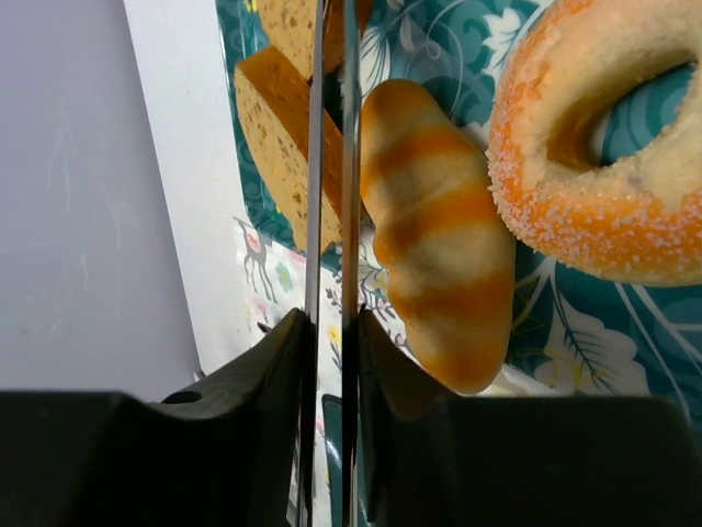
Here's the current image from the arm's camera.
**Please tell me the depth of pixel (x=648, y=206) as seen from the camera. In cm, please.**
9.6 cm

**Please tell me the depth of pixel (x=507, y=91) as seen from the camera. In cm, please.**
12.3 cm

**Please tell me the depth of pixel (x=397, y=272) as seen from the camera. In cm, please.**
16.9 cm

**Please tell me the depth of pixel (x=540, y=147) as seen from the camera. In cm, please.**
11.7 cm

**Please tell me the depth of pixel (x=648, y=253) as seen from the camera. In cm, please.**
10.2 cm

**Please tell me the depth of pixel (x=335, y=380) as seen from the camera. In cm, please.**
34.4 cm

